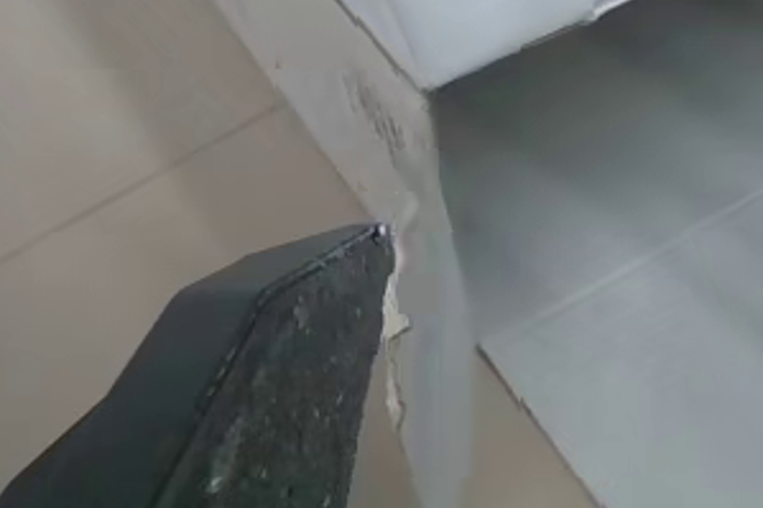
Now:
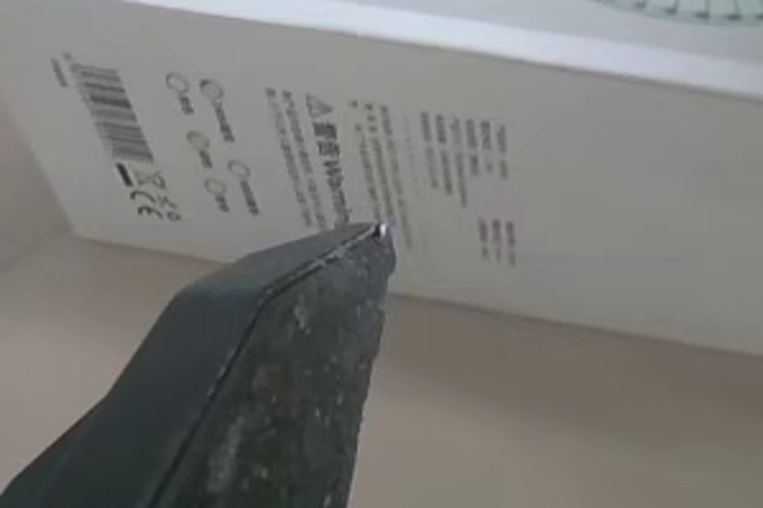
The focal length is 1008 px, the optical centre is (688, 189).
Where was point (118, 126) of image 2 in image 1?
out of view
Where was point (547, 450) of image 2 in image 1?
out of view
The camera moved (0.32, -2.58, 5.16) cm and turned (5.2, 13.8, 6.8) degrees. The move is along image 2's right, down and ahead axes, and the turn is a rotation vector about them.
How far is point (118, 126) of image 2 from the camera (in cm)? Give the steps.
Match in image 1: out of view, so can't triangulate
Depth ≈ 22.0 cm
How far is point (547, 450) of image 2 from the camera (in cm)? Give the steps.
Match in image 1: out of view, so can't triangulate
Depth ≈ 21.6 cm
